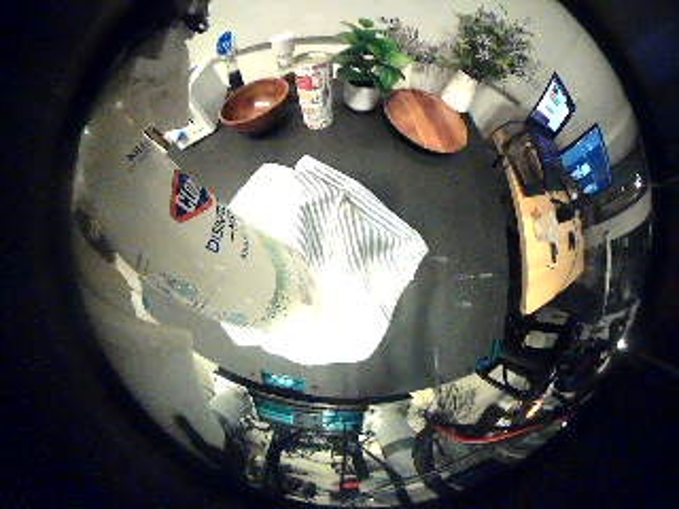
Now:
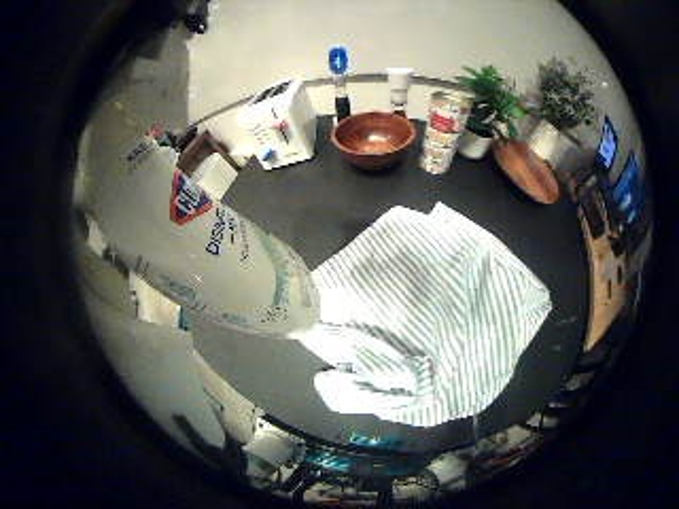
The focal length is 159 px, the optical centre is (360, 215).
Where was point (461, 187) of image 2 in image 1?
[341, 139]
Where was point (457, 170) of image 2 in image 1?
[340, 123]
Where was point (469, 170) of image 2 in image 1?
[355, 122]
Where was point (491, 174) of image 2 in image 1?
[379, 125]
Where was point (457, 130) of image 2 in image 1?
[318, 85]
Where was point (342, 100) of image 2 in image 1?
[235, 74]
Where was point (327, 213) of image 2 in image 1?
[220, 178]
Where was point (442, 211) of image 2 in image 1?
[307, 162]
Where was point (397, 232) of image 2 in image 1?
[265, 185]
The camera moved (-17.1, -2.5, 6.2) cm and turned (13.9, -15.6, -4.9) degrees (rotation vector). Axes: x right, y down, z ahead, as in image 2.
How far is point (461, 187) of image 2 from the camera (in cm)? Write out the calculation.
Same point in image 1: (341, 139)
Lens distortion: too large to triangulate
Estimated depth ~ 33.5 cm
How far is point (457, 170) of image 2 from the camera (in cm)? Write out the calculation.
Same point in image 1: (340, 123)
Lens distortion: too large to triangulate
Estimated depth ~ 36.1 cm
